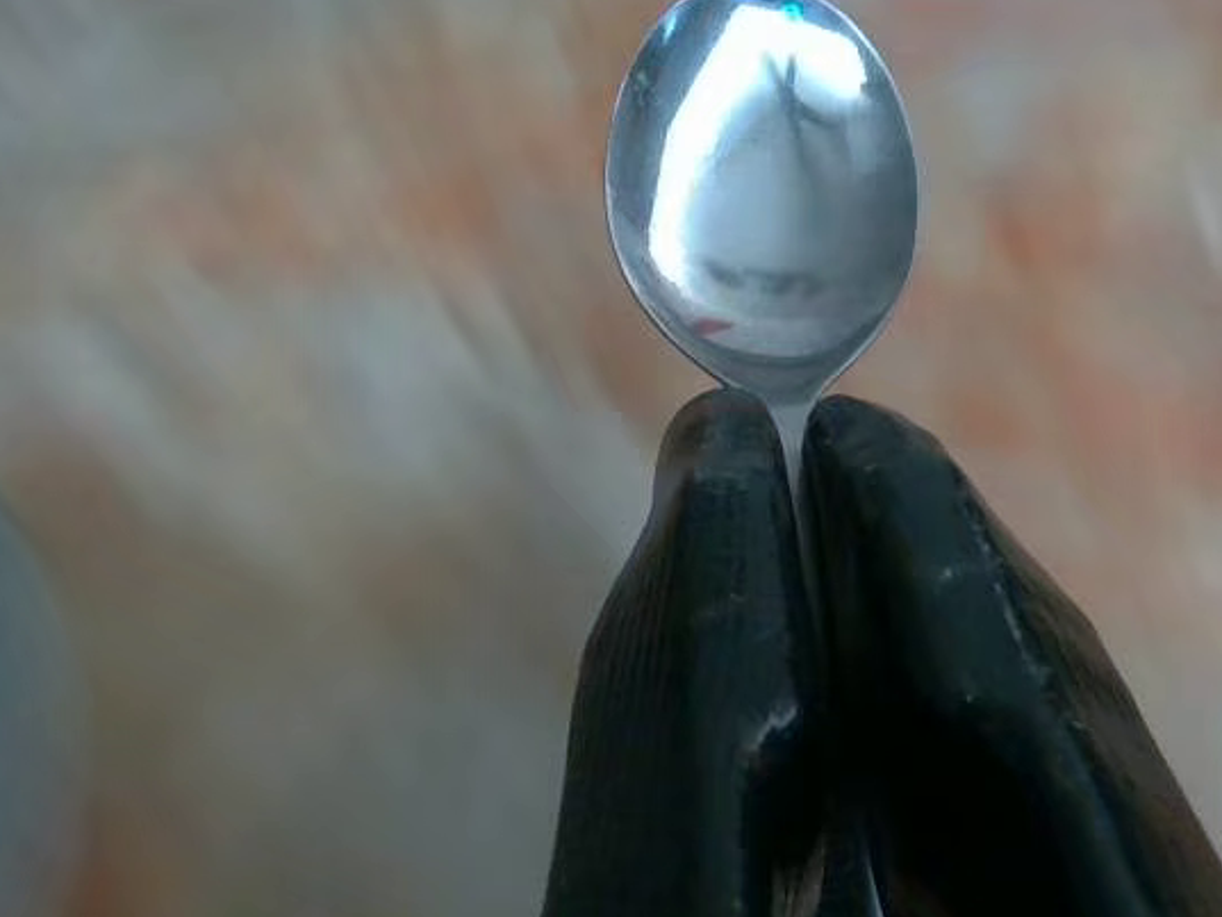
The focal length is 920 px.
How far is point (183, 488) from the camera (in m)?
0.18
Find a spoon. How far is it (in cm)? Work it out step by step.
Position in the image: (761, 189)
Edge pixels: (674, 344), (852, 24)
Size in pixels = sqrt((852 - 674)^2 + (344 - 24)^2) = 366 px
Actual size: about 5.0 cm
Distance = focal length * actual size / size in pixels = 920 * 5.0 / 366 = 12.6 cm
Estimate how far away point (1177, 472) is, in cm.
17.3
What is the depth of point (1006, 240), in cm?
22.7
